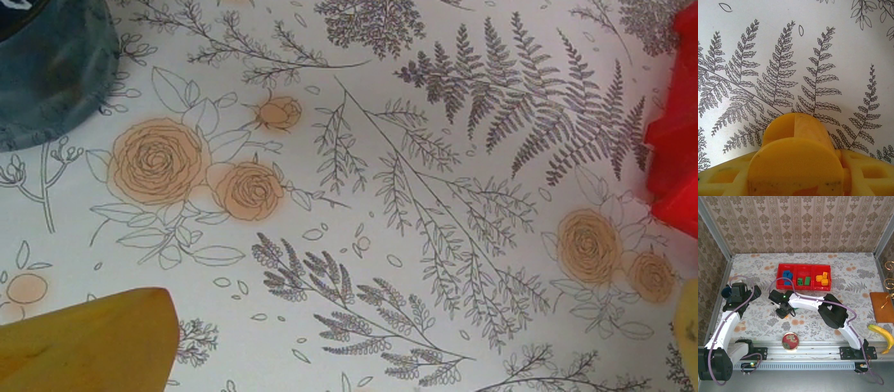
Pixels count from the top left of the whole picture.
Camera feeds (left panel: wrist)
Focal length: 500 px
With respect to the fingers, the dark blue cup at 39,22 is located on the left.
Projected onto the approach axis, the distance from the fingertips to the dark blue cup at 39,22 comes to 0.076 metres.
